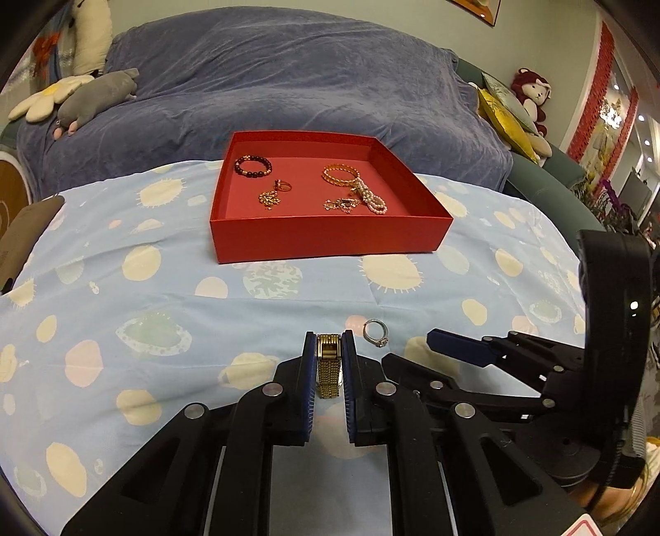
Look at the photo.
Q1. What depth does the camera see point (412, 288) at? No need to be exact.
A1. 10 inches.

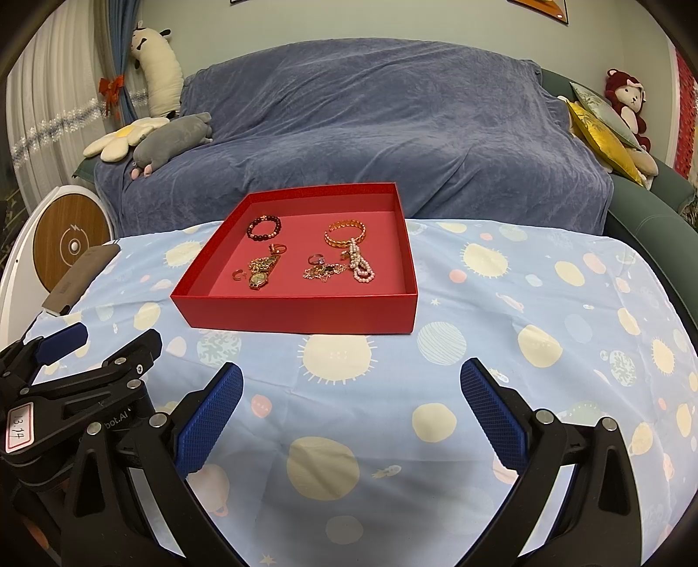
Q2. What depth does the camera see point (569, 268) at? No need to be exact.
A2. 11 inches.

